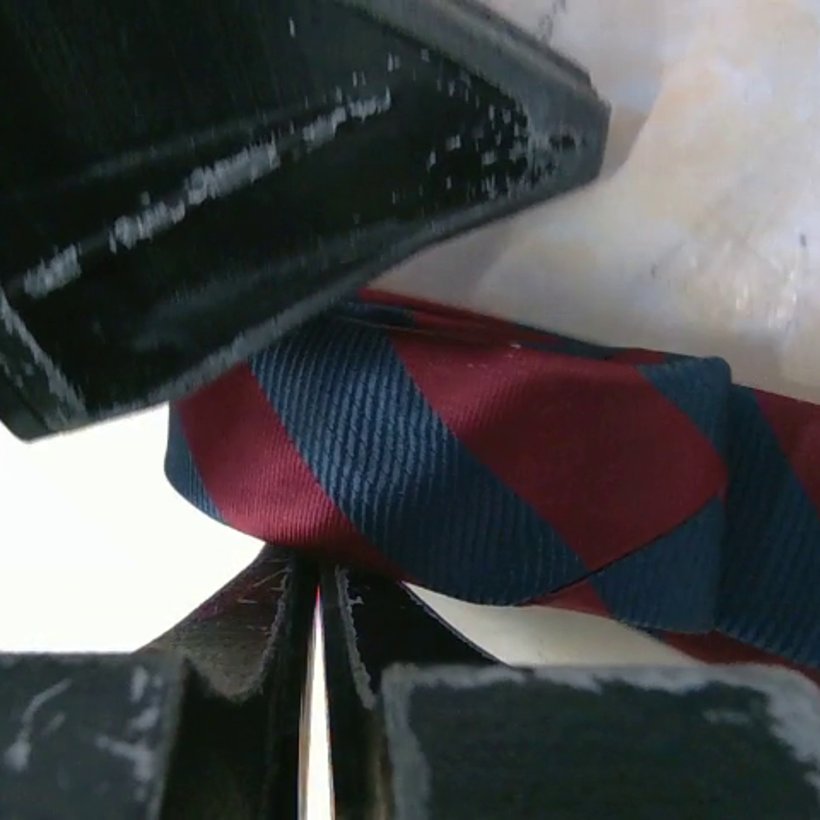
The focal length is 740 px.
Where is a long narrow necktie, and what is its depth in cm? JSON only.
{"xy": [503, 462], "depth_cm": 9.9}
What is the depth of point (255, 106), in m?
0.081
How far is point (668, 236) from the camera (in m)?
0.105
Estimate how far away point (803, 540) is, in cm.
9.7
